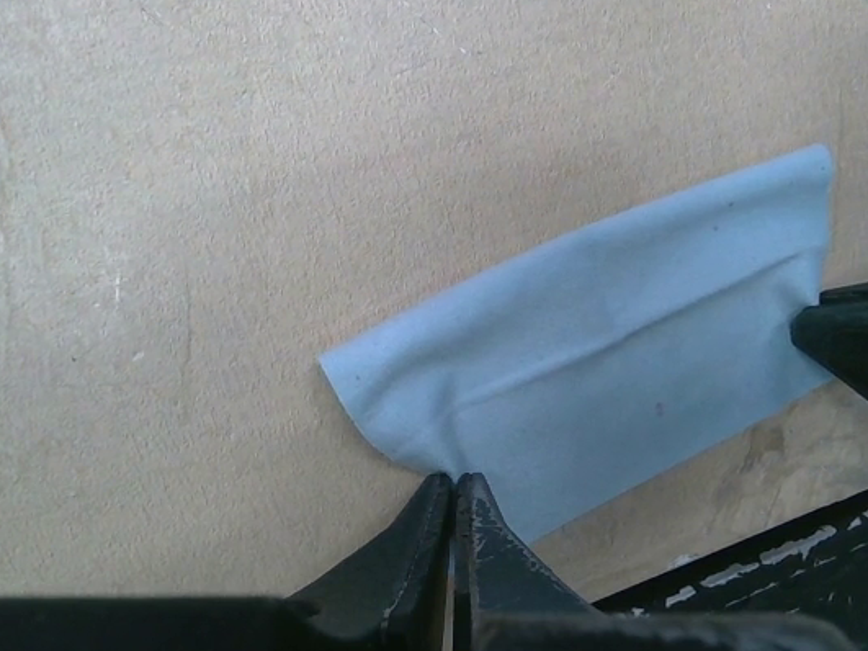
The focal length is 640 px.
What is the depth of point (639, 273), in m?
0.157
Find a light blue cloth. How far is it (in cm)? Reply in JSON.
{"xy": [597, 359], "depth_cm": 15.8}
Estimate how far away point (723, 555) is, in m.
0.178
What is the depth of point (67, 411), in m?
0.128
